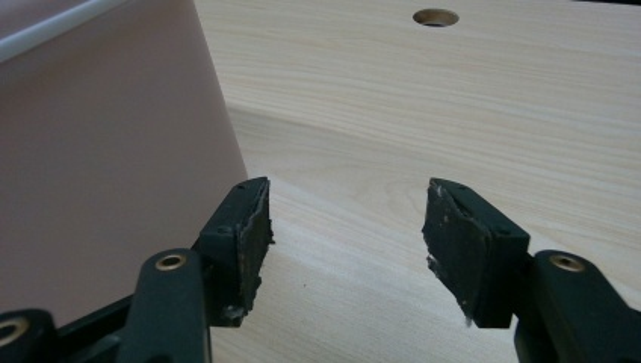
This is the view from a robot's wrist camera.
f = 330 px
Q1. What's the depth of point [162, 174] in this frame, in cm?
A1. 13.4 centimeters

Q2. From this vantage point, how far off is point [600, 59], in cm?
A2. 28.5 centimeters

Q3. Point [363, 294]: less than 28 centimeters from camera?
A3. yes

Q4. Verify: point [313, 345] has smaller depth from the camera than point [535, 186].
A4. yes

Q5. How much distance lies between point [535, 186] and point [590, 155], point to point, in cm?
A5. 5.1 centimeters

Q6. What's the as-the-crow-flies distance from point [363, 294] to point [342, 335], in cm?
A6. 2.2 centimeters

Q7. Give me the range from the camera to point [590, 155]. (in cm)
A7. 21.2 centimeters

